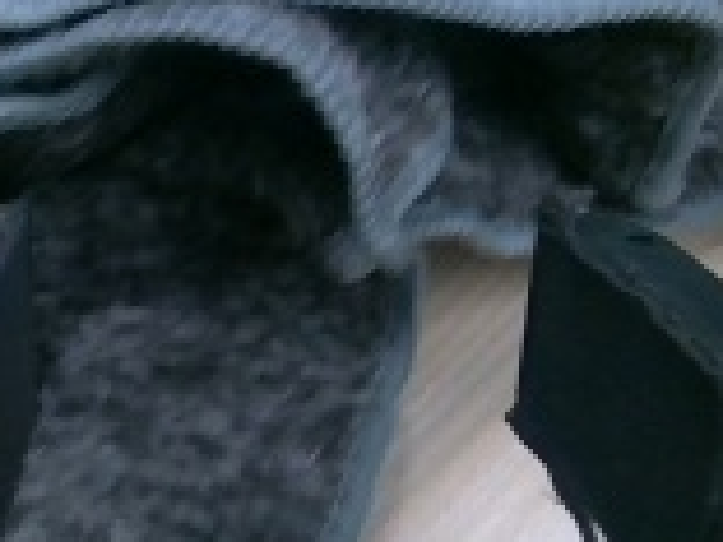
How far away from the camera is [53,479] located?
135 mm

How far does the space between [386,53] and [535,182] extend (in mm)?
46

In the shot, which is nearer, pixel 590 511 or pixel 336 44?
pixel 590 511

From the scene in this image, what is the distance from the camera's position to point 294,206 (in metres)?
0.16

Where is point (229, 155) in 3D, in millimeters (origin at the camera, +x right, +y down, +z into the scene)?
(-22, -19, 160)

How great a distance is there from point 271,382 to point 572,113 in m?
0.07

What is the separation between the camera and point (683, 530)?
82mm

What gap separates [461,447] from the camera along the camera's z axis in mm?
159

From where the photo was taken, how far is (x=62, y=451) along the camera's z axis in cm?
13.7

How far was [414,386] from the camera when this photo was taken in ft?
0.53

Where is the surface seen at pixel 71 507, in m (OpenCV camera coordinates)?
(-0.040, 0.033, 0.135)

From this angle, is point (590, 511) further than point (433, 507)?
No

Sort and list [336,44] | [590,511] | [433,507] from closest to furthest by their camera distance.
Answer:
[590,511] < [336,44] < [433,507]

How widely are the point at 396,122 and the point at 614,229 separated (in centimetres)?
4.4

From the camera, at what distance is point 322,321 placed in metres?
0.16

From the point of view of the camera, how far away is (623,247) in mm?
96

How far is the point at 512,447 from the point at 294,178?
53 mm

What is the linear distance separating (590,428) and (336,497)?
60 mm

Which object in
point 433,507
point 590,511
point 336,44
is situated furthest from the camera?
point 433,507

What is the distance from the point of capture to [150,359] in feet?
0.49

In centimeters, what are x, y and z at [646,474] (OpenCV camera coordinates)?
(2.2, 1.6, 8.7)
